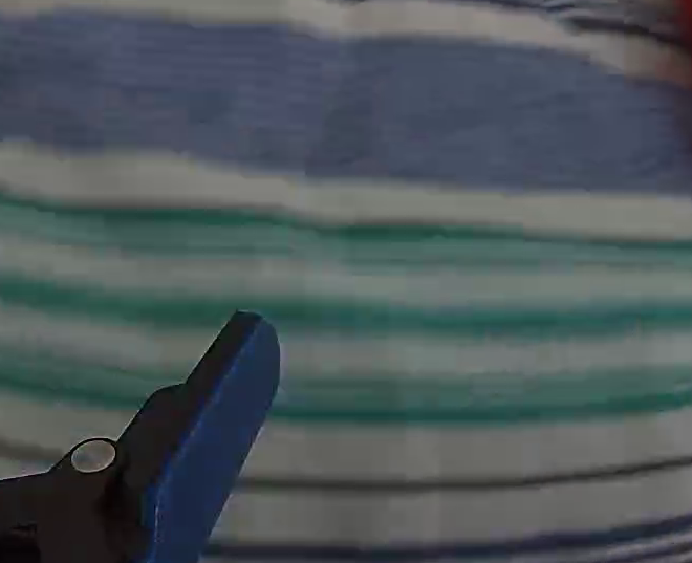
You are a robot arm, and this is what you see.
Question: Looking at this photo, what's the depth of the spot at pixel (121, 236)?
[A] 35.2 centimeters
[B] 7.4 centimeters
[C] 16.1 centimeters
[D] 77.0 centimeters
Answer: C

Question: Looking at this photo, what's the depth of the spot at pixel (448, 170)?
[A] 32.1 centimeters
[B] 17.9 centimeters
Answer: B

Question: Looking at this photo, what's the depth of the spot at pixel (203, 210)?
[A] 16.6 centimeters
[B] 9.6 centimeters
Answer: A

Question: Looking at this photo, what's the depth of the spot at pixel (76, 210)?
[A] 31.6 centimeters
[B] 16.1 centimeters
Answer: B

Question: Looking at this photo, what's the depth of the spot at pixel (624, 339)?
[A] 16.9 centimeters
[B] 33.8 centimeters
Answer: A

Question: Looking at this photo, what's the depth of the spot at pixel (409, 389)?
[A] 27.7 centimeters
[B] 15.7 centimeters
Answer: B

